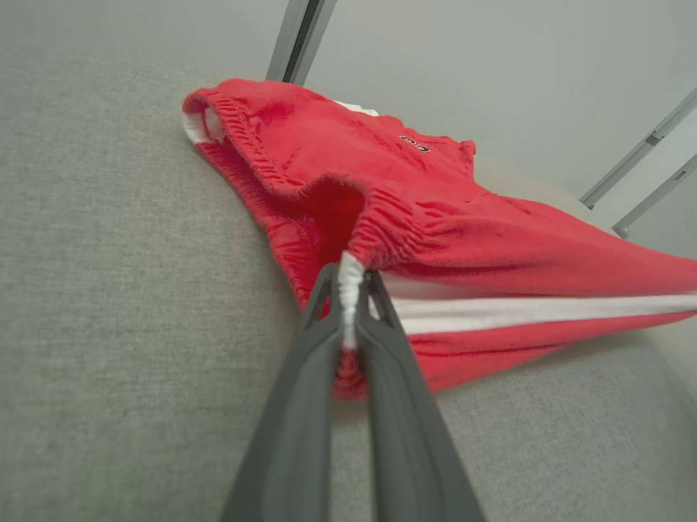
3D dist point (157, 64) to point (580, 452) ... 360 mm.
point (544, 459) z distance from camera ... 164 mm.
point (544, 459) to point (46, 116) straight line ... 292 mm.
point (11, 40) farther than point (580, 452) by ... 30 mm.
camera-to-point (447, 67) distance ... 693 mm.
point (294, 110) camera depth ... 241 mm.
